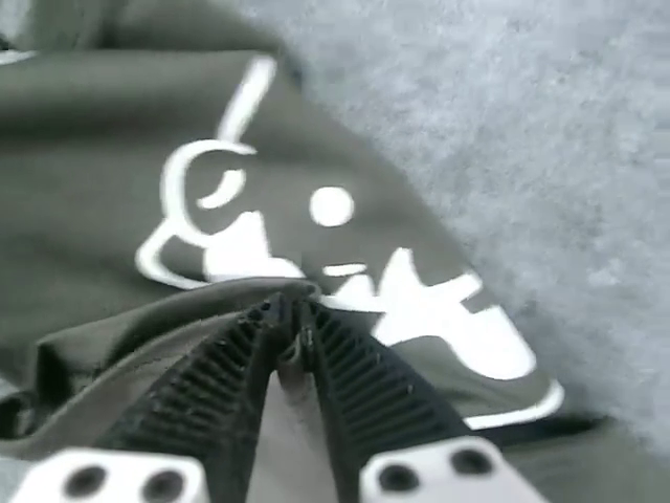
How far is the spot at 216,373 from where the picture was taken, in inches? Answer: ~4.0 inches
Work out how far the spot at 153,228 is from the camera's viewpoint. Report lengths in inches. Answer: ~6.1 inches
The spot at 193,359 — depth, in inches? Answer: ~4.1 inches
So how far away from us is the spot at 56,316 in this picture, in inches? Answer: ~6.1 inches
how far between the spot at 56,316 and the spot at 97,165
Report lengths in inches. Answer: ~2.0 inches
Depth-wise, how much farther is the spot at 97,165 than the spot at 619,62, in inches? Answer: ~0.9 inches
